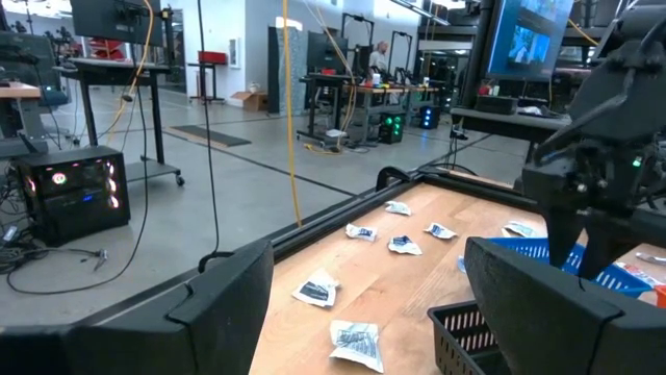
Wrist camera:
whats the distance gripper tips -> the blue bin at (616, 279)
(Unit: millimetres) Leave out the unit.
402
